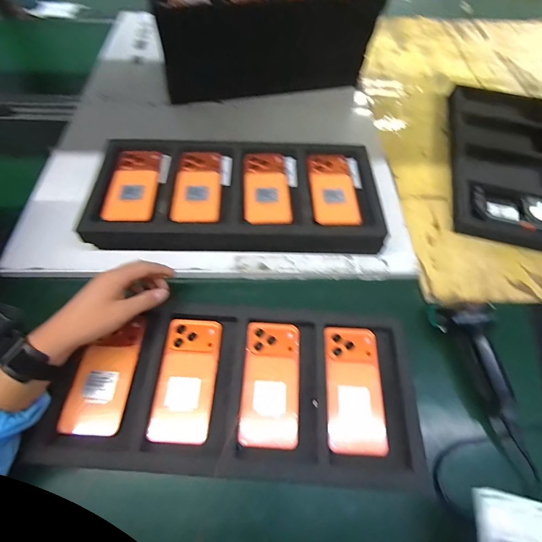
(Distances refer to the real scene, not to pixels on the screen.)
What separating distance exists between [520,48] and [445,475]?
121.9 cm

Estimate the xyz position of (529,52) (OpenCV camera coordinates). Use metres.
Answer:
(0.780, -0.659, 0.948)

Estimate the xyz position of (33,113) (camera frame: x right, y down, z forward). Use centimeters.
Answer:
(-62.6, -41.5, 82.9)

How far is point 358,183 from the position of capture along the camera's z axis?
573 mm

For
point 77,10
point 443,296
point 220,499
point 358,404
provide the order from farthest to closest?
1. point 77,10
2. point 443,296
3. point 358,404
4. point 220,499

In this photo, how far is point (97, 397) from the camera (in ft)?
1.387

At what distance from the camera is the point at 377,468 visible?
0.394m

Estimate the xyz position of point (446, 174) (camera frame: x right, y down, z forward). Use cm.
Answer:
(37.8, -20.7, 67.4)

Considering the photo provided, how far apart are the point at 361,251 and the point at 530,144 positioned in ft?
1.716

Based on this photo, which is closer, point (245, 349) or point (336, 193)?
point (245, 349)

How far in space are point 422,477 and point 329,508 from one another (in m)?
0.123

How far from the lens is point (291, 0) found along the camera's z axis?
2.101 feet

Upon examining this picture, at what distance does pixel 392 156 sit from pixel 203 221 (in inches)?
18.09

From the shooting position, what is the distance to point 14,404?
350 mm

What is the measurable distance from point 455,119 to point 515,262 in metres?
0.406

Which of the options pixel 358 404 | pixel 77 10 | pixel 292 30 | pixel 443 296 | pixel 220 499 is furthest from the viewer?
pixel 77 10

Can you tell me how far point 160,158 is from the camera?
57.8cm

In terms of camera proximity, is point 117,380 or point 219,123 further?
point 219,123

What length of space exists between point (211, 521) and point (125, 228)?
1.351ft

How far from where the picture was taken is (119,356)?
44.9 centimetres

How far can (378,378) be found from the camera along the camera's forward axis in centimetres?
44.2

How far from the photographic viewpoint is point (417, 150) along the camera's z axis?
0.713m

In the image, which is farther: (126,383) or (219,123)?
(219,123)
